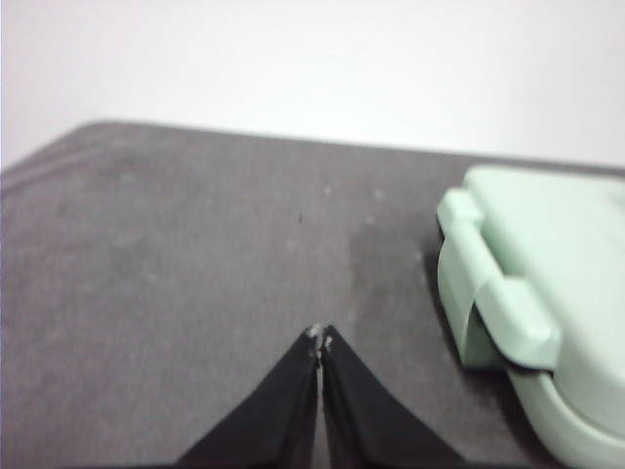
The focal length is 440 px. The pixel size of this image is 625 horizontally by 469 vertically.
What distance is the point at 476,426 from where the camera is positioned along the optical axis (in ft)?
0.861

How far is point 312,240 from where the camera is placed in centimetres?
43.3

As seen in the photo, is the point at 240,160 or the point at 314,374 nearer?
the point at 314,374

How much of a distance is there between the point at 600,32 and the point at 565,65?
0.197ft

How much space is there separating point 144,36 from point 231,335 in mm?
519

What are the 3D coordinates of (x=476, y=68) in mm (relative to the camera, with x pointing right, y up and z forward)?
(232, 247, 661)

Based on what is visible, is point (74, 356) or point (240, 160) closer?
point (74, 356)

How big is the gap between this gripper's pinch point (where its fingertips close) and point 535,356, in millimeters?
148

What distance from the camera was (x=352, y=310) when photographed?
0.346 metres

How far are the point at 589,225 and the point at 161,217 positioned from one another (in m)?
0.372

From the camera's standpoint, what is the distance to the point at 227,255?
0.396 meters

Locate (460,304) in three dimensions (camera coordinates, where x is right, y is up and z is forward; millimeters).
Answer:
(92, -46, 292)

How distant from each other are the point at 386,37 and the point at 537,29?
216 millimetres

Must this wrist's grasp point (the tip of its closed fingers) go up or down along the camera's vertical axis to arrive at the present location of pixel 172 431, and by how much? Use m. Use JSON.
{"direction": "down", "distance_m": 0.077}

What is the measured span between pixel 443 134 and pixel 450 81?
0.080 meters

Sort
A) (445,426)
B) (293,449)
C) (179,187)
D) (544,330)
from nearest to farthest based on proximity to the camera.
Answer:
(293,449) < (544,330) < (445,426) < (179,187)

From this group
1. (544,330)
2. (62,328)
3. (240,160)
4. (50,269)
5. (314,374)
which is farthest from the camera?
(240,160)

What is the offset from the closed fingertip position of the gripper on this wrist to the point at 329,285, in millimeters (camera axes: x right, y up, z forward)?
(7, -13, 249)

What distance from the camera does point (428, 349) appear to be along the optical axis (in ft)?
1.034

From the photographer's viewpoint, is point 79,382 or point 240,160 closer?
point 79,382

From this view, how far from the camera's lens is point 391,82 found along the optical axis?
670mm

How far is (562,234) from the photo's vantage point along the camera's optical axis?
293 millimetres

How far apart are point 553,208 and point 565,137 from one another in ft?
1.515

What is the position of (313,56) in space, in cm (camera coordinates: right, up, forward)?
(-0.8, 26.2, 65.2)

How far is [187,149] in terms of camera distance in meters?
0.624

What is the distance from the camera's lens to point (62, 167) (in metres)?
0.534

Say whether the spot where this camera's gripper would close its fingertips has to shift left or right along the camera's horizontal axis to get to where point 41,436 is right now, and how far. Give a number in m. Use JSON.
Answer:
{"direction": "left", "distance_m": 0.146}
